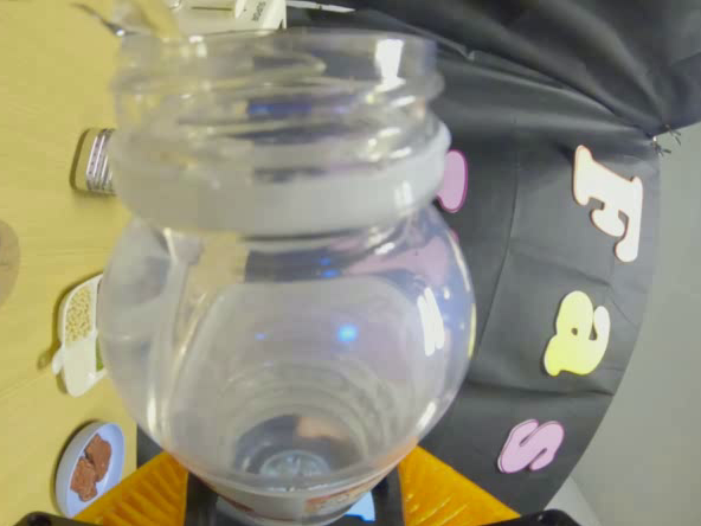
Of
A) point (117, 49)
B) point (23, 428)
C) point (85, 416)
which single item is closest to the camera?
point (23, 428)

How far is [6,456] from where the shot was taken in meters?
0.207

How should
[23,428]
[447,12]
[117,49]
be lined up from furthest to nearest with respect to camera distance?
[447,12] → [117,49] → [23,428]

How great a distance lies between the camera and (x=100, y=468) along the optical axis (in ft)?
1.254

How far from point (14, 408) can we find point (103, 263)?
228 mm

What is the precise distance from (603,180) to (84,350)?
3.910 ft

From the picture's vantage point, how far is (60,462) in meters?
0.300

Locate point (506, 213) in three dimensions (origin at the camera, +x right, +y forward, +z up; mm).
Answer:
(359, 838, 132)

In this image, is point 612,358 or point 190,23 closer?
point 190,23

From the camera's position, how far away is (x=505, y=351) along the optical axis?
0.806m

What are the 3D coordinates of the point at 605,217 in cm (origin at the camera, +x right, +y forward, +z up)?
(68.7, 87.3, 15.1)

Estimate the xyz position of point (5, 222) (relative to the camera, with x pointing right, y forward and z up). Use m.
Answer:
(-0.275, 0.221, 0.046)

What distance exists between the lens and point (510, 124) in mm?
866

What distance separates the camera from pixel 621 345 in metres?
0.856

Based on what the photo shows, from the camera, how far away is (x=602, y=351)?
843 millimetres

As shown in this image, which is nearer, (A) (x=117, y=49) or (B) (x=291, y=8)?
(A) (x=117, y=49)

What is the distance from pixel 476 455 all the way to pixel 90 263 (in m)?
0.891

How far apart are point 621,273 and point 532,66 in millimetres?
683

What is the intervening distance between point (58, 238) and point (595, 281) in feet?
3.503

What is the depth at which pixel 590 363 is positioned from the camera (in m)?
0.835

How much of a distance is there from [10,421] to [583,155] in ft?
4.137

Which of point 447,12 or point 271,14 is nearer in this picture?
point 271,14

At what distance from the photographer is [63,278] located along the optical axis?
0.321 m
